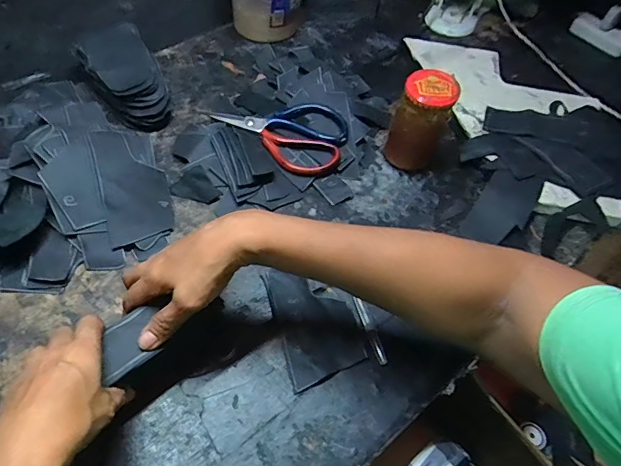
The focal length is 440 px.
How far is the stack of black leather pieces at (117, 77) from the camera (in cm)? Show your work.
Edge pixels: (96, 31), (157, 131)
Actual size ≈ 16.0 cm
Size in the image = √((157 - 96)² + (131 - 31)²) = 117 px
Distance from the camera = focal length × actual size / size in the image = 440 × 16.0 / 117 = 60.2 cm
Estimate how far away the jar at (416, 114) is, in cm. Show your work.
Edge pixels: (440, 70), (401, 170)
Actual size ≈ 12.9 cm
Size in the image = √((440 - 401)² + (170 - 70)²) = 107 px
Distance from the camera = focal length × actual size / size in the image = 440 × 12.9 / 107 = 53.0 cm
